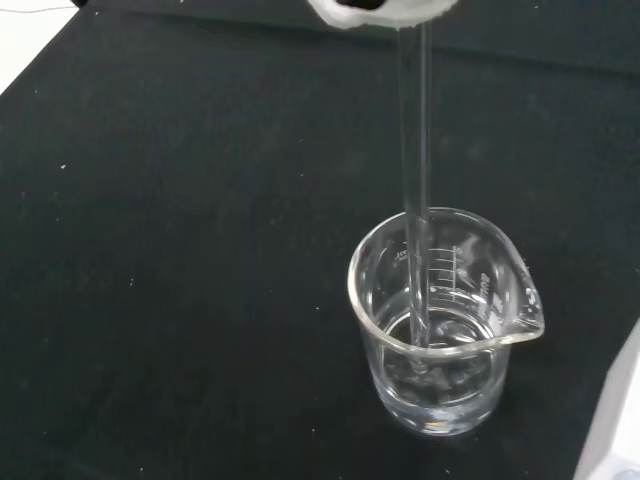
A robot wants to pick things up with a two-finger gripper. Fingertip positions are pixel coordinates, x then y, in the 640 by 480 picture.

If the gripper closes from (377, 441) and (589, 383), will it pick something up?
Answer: No

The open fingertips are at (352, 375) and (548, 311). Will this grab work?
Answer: Yes

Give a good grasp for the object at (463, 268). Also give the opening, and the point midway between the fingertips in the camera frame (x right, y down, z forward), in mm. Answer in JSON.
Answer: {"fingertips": [[335, 305], [550, 313]], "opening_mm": 90, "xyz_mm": [50, 29, 263]}

